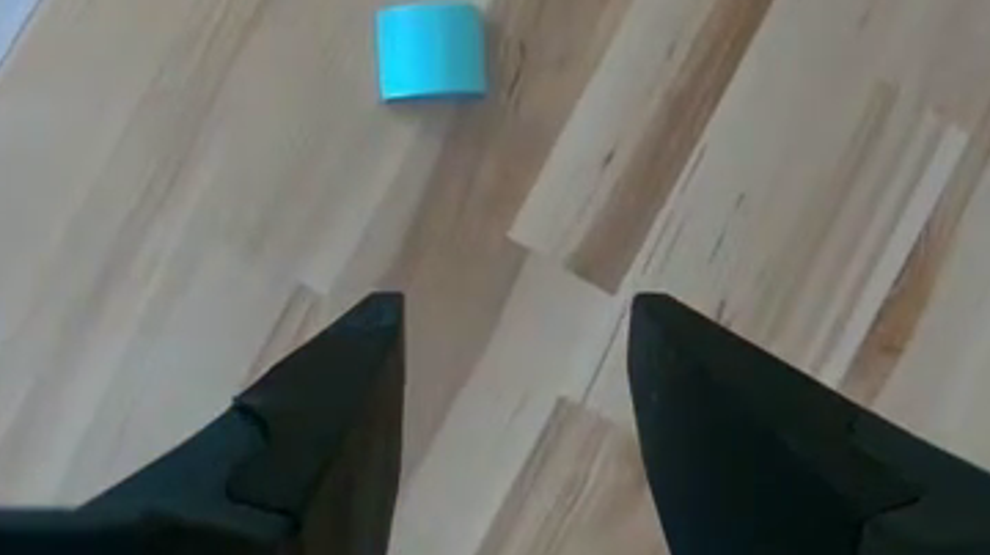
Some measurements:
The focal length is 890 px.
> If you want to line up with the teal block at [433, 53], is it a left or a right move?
Left.
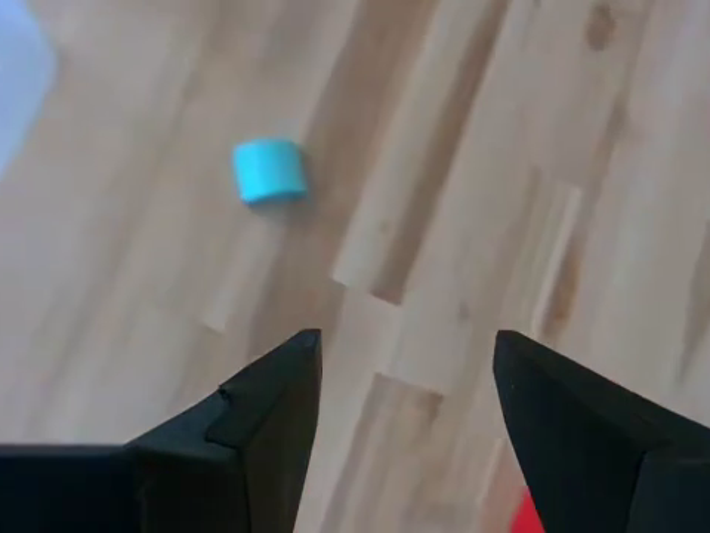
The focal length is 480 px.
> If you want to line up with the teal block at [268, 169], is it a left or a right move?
Left.
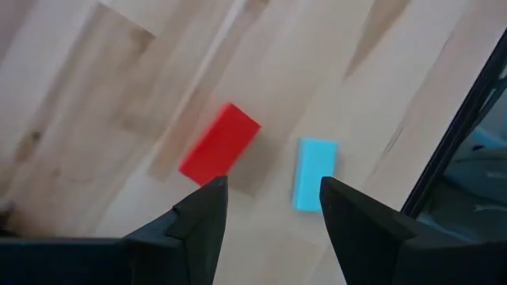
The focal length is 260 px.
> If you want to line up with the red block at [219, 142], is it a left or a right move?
Left.
